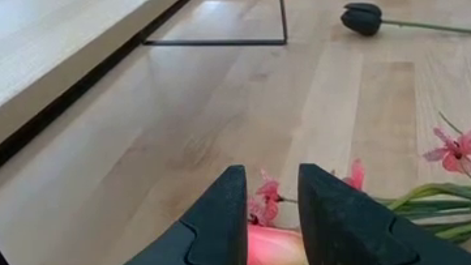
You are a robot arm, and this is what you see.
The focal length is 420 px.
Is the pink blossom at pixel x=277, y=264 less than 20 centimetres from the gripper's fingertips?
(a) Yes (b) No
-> (a) Yes
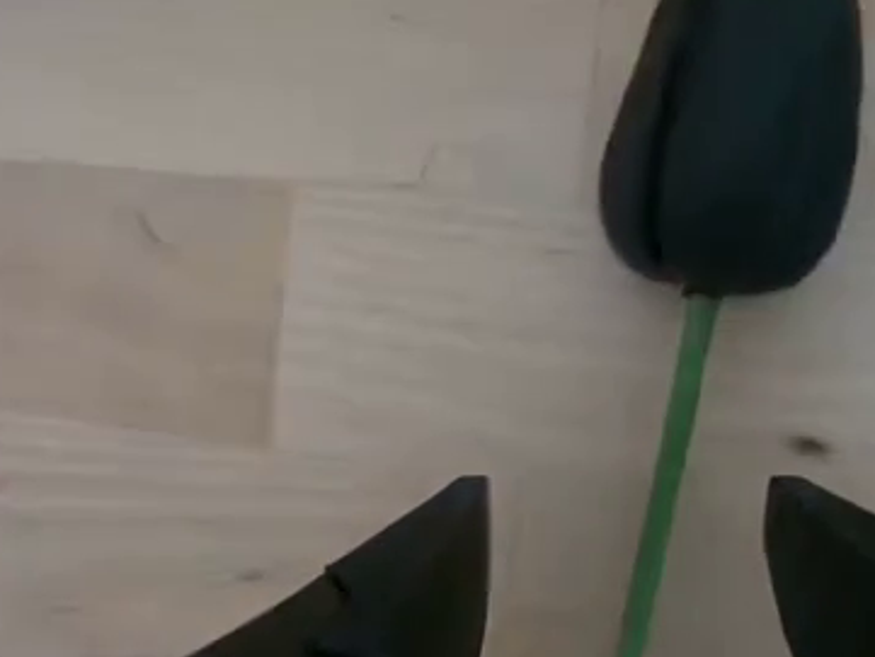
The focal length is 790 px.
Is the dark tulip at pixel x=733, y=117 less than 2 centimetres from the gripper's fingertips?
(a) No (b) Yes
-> (a) No
